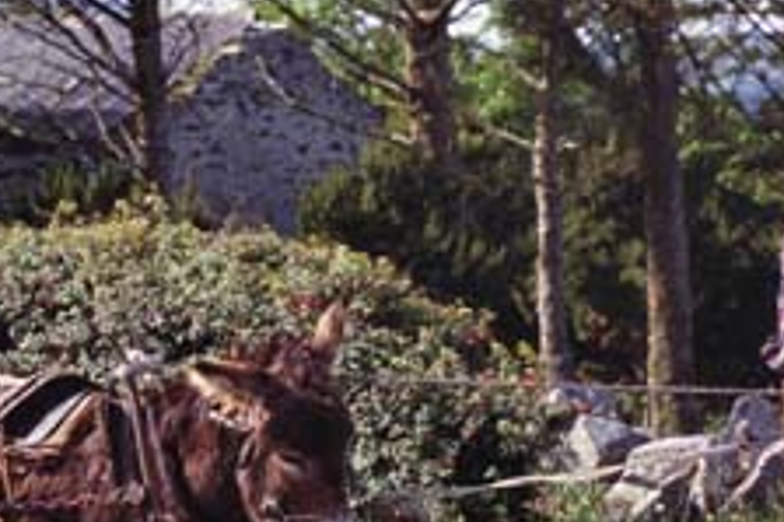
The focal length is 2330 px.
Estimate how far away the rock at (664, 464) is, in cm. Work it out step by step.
Endpoints: (623, 470), (708, 452)
Real span ≈ 35.0 cm
Span in pixels = √((708 − 623)² + (470 − 452)²) = 87 px
Distance = focal length × real span ÷ span in pixels = 2330 × 35.0 ÷ 87 = 937.4 cm
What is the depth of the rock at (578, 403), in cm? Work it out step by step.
Endpoints: (543, 399), (620, 403)
Real span ≈ 32.8 cm
Span in pixels = √((620 − 543)² + (403 − 399)²) = 77 px
Distance = focal length × real span ÷ span in pixels = 2330 × 32.8 ÷ 77 = 992.5 cm
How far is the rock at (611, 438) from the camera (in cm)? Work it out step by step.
Endpoints: (562, 437), (649, 437)
Real span ≈ 37.6 cm
Span in pixels = 649 − 562 = 87 px
Distance = focal length × real span ÷ span in pixels = 2330 × 37.6 ÷ 87 = 1007.0 cm
